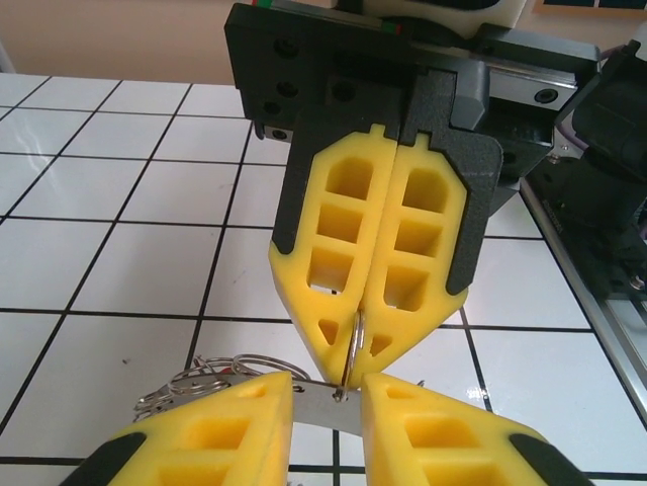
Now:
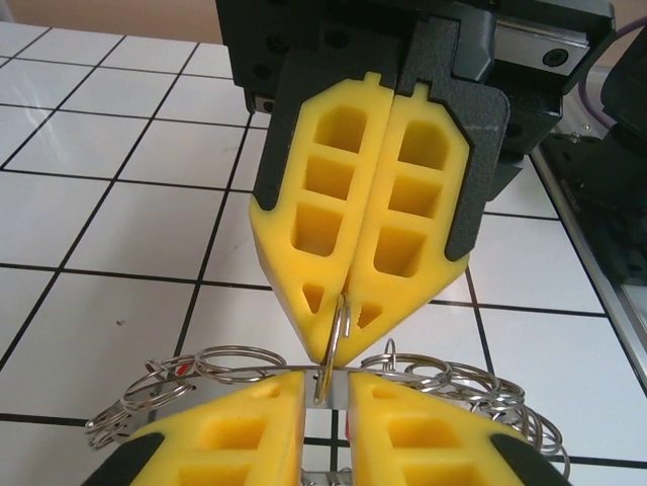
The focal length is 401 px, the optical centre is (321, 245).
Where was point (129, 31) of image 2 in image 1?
[126, 76]
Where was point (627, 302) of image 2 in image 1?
[611, 316]
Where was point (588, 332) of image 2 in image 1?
[576, 348]
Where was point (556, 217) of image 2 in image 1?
[540, 236]
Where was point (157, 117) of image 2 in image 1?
[154, 158]
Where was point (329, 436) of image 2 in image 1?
[330, 463]
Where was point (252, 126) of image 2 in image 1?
[246, 162]
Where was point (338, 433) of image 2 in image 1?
[339, 459]
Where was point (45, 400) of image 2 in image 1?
[56, 441]
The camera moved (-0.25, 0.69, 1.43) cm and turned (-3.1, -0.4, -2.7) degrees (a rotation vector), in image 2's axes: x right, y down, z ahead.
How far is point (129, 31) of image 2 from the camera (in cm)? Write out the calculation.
Match in image 1: (126, 76)
Lens distortion: small
Corrected for the turn = (126, 76) rotated by (3.1, 0.4, 2.7) degrees = (133, 41)
Shift in y = 41 - 31 = 10 px
Pixels from centre = 41 - 245 = -204 px
Depth = (focal length * move down - pixels from centre * move ahead) / shift = (401 * 0.69 - (-204) * 1.43) / 10 = (276.69 - (-291.72)) / 10 = 568.41 / 10 = 56.8 cm
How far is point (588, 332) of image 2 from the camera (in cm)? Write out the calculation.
Match in image 1: (576, 348)
Lens distortion: small
Corrected for the turn = (576, 348) rotated by (3.1, 0.4, 2.7) degrees = (572, 337)
Shift in x = 572 - 588 = -16 px
Pixels from centre = 572 - 321 = 251 px
Depth = (focal length * move right - pixels from centre * move ahead) / shift = (401 * (-0.25) - 251 * 1.43) / (-16) = (-100.25 - 358.93) / (-16) = -459.18 / (-16) = 28.7 cm
